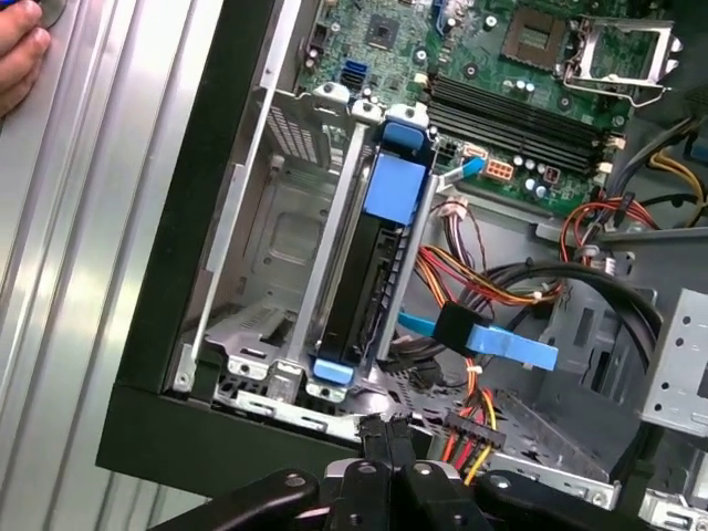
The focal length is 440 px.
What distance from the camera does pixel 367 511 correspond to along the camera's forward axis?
93 millimetres

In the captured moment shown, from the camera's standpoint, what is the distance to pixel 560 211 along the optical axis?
333 mm

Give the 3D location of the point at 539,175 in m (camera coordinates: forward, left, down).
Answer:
(0.325, -0.138, -0.071)

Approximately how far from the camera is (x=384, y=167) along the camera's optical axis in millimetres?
188

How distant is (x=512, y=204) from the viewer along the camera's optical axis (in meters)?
0.340

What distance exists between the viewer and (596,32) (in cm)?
32.2

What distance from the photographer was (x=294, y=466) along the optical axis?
17.6 cm

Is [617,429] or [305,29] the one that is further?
[305,29]

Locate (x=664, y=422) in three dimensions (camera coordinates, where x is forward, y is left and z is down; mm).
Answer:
(191, -137, 67)

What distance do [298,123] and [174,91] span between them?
16.8 cm

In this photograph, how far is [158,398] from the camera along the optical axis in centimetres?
17.2

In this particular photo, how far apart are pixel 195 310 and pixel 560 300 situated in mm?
232

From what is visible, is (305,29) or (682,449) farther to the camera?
(305,29)

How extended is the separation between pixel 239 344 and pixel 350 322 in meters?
0.054

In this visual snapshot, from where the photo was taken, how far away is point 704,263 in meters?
0.222

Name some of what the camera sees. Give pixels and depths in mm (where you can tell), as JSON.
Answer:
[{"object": "power plug", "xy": [478, 425], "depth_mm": 179}, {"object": "data cable", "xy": [509, 346]}, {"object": "disk", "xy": [371, 278], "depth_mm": 194}]

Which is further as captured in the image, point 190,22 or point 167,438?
point 190,22

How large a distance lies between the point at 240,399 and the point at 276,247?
0.178 meters
